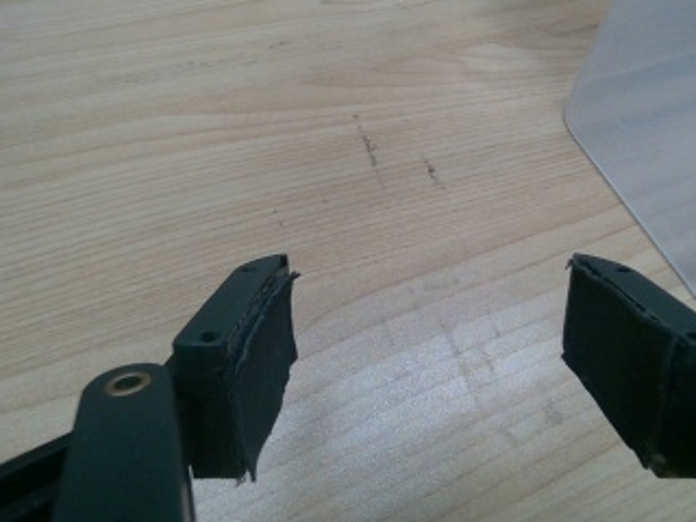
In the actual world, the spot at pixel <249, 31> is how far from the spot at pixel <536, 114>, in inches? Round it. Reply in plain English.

Taking depth into account, the spot at pixel <249, 31> and the spot at pixel <536, 114> are 6 inches apart.

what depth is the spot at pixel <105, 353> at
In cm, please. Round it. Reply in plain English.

Seen from the camera, the spot at pixel <105, 353> lies at a depth of 16 centimeters.

